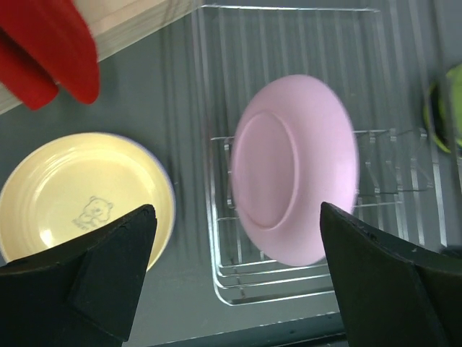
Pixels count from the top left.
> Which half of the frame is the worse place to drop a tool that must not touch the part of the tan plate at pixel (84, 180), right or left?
left
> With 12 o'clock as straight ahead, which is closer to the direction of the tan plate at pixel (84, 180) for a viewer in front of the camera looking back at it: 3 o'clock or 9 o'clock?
3 o'clock
